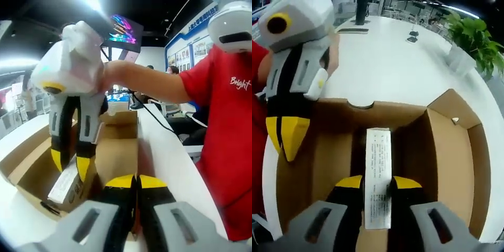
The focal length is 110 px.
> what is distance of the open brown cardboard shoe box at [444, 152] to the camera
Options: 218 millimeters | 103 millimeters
103 millimeters
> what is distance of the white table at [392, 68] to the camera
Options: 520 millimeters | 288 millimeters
288 millimeters
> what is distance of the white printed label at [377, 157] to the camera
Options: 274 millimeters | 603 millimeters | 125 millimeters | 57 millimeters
125 millimeters
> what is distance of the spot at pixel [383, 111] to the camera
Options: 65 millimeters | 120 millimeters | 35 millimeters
120 millimeters
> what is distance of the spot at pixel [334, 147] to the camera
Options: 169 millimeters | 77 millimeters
169 millimeters
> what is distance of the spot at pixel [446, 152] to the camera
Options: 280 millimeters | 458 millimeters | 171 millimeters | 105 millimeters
105 millimeters
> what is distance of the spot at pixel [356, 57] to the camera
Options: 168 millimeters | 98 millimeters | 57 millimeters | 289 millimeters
289 millimeters
